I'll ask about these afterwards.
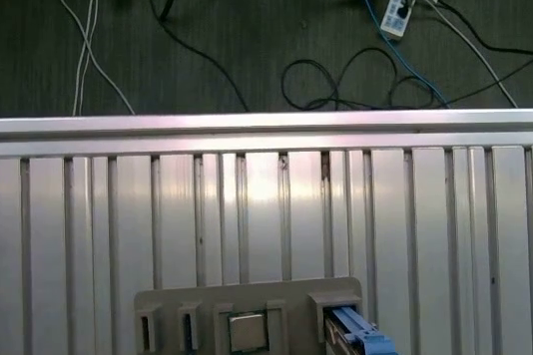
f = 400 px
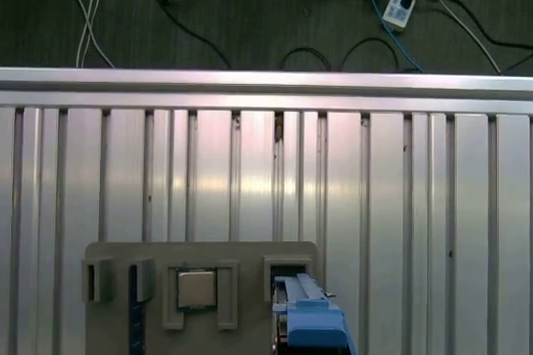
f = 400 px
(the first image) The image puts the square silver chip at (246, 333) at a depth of 35.0 centimeters.
